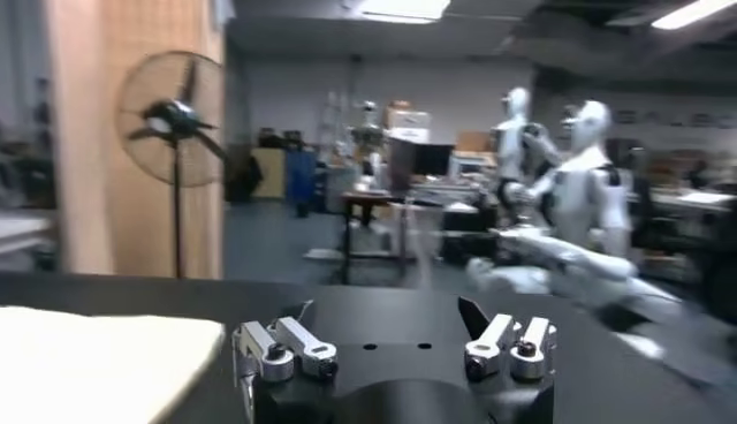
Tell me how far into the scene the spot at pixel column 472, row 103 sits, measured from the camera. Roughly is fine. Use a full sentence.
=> From the viewpoint of this photo, the spot at pixel column 472, row 103 is 524 centimetres away.
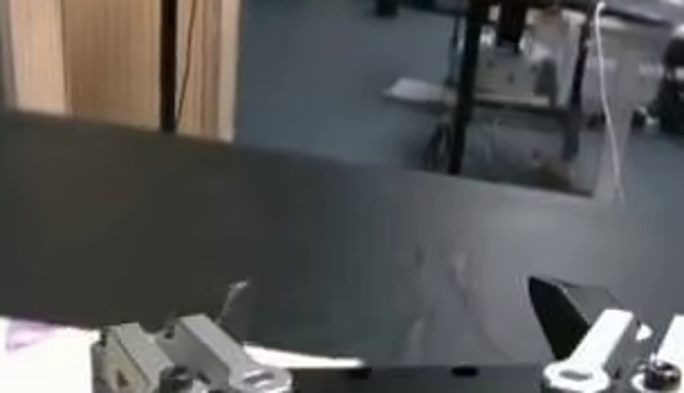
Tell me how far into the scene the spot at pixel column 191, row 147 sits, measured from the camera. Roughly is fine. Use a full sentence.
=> From the viewpoint of this photo, the spot at pixel column 191, row 147 is 66 centimetres away.
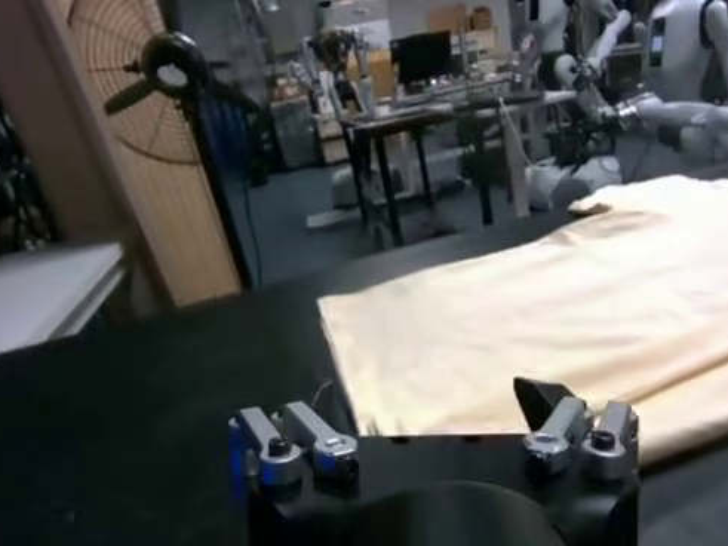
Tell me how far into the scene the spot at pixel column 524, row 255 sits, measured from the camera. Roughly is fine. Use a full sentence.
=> From the viewpoint of this photo, the spot at pixel column 524, row 255 is 49 centimetres away.
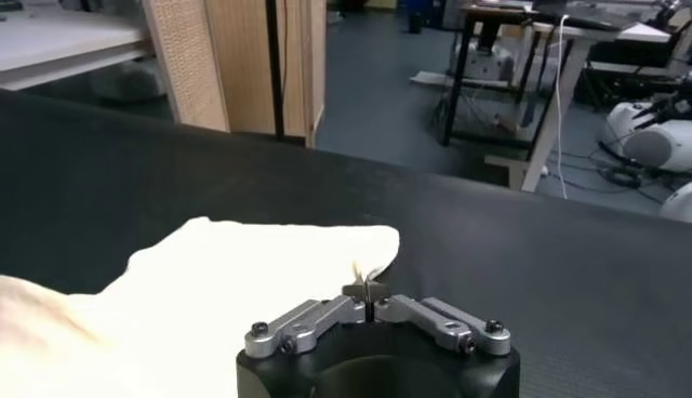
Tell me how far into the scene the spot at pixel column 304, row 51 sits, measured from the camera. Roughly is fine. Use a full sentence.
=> From the viewpoint of this photo, the spot at pixel column 304, row 51 is 170 centimetres away.
